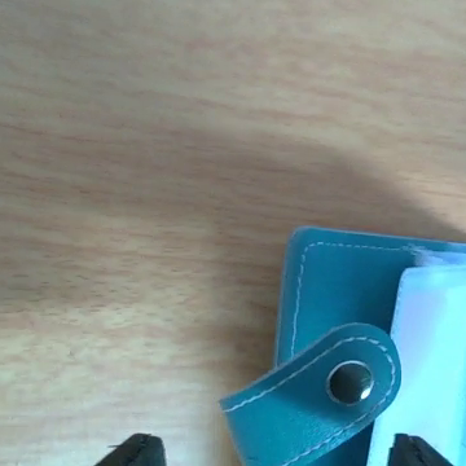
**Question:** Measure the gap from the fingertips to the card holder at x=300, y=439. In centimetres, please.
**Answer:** 1.3 cm, roughly.

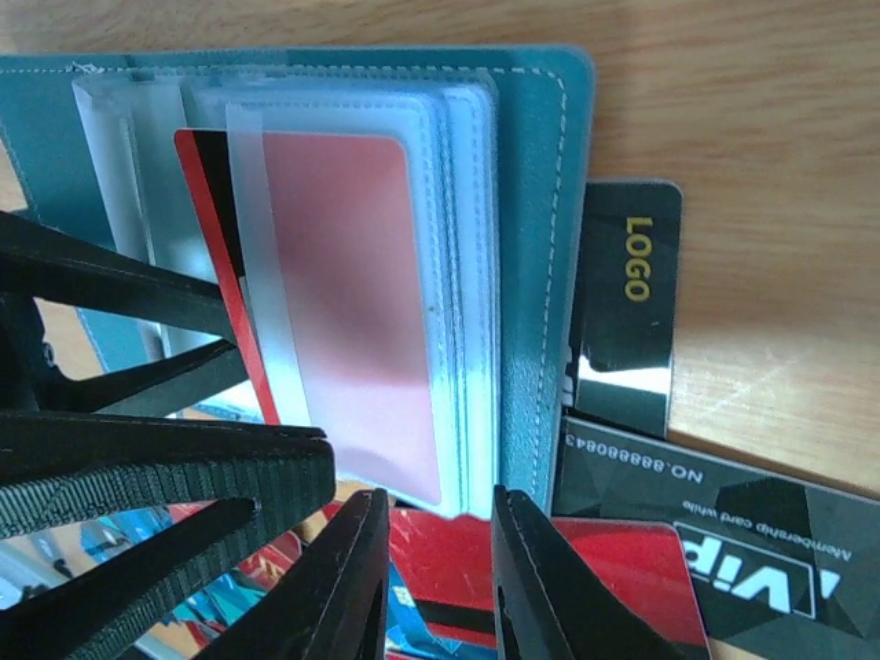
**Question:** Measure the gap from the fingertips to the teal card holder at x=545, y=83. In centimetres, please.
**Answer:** 7.3 cm, roughly.

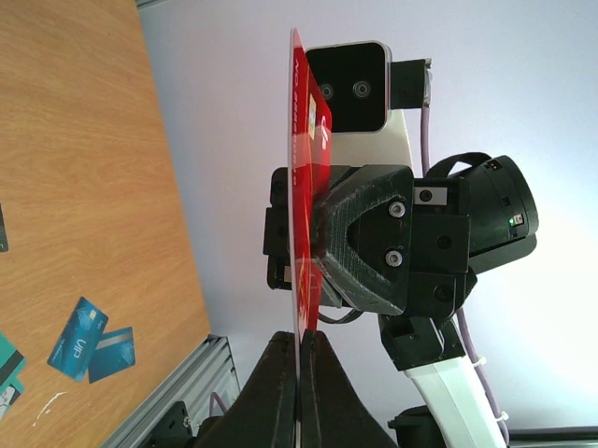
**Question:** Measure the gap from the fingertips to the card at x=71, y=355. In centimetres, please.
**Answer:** 43.2 cm, roughly.

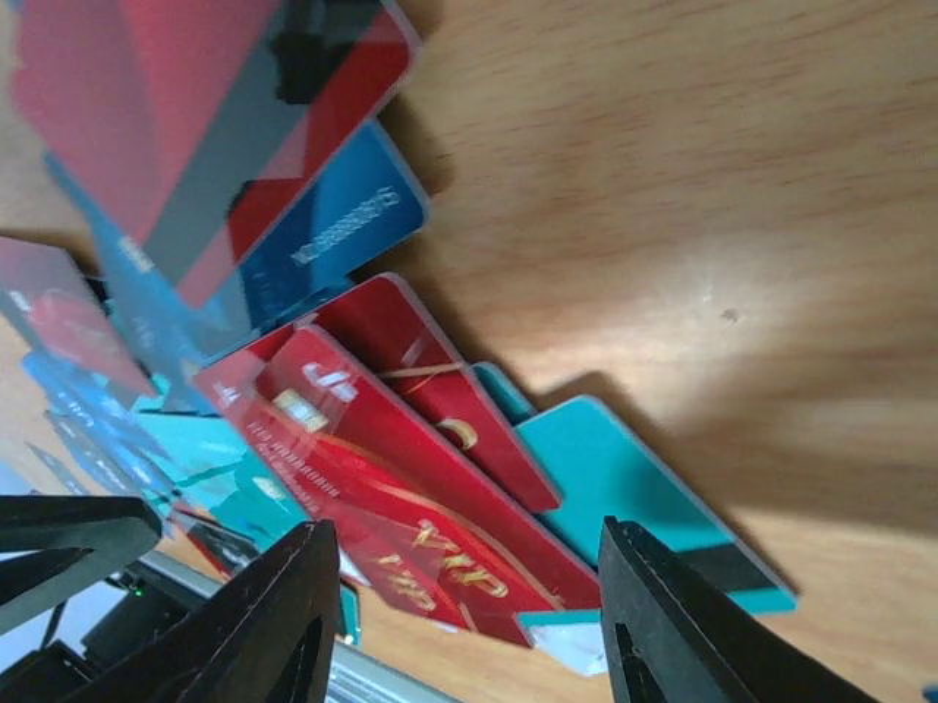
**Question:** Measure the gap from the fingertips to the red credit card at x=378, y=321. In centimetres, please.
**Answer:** 4.1 cm, roughly.

